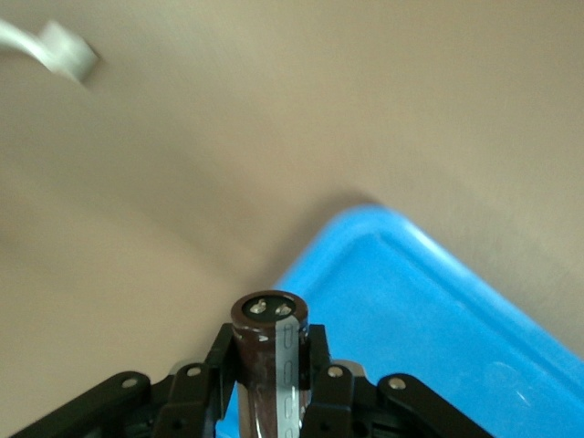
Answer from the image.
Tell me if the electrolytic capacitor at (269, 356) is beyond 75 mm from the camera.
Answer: Yes.
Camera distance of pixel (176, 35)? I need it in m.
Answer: It's about 0.236 m away.
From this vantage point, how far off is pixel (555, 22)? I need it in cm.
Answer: 21.6 cm.
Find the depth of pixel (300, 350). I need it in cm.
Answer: Estimated at 13.2 cm.
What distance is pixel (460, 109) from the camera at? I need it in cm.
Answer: Roughly 23.0 cm.
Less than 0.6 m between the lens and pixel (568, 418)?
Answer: Yes.
